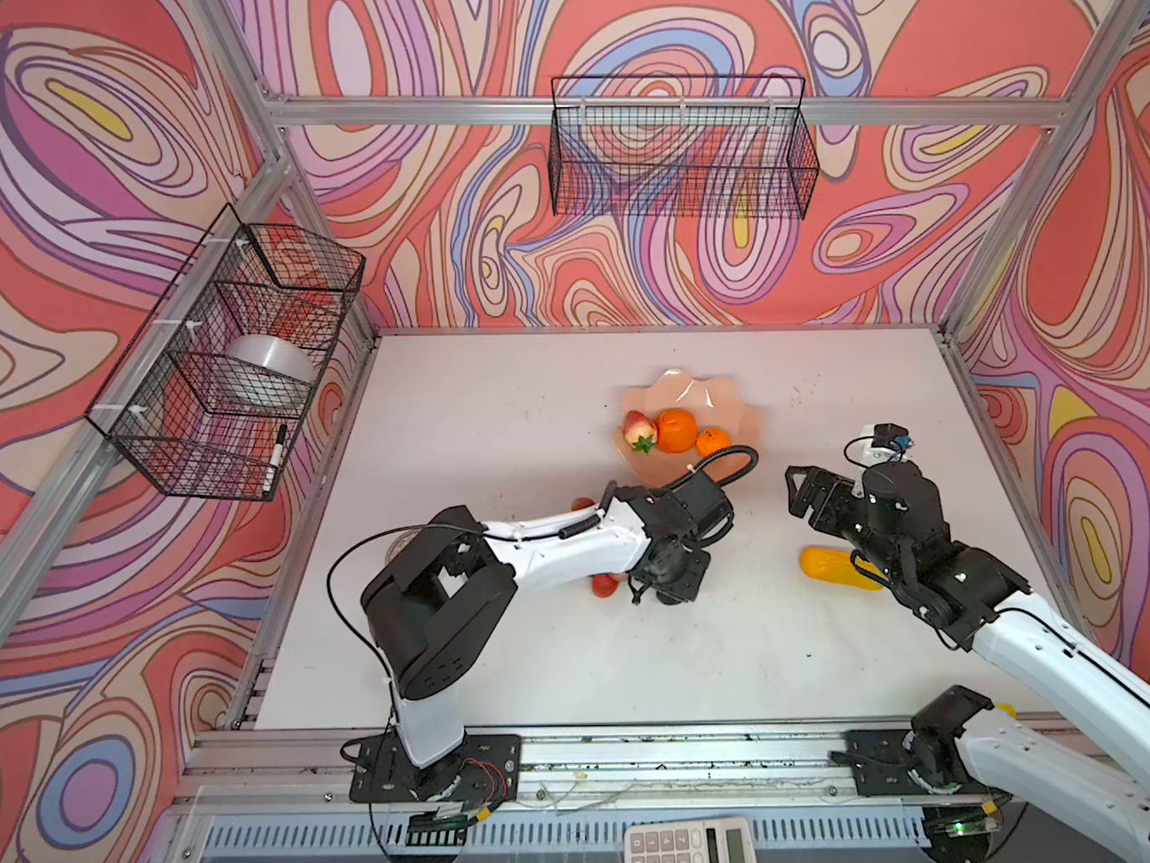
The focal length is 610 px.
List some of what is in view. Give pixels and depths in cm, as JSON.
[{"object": "red yellow fake strawberry", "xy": [638, 431], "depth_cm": 98.7}, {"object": "aluminium front rail", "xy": [733, 767], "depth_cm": 75.9}, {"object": "white calculator", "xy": [682, 834], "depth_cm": 68.7}]
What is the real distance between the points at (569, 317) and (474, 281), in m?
0.201
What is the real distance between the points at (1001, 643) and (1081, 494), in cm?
54.2
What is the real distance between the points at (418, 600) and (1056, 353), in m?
0.999
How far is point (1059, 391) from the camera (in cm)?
96.6
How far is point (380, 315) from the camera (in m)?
1.246
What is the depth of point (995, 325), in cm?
114.9
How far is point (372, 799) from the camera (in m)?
0.719
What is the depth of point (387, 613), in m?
0.480
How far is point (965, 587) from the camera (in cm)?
55.7
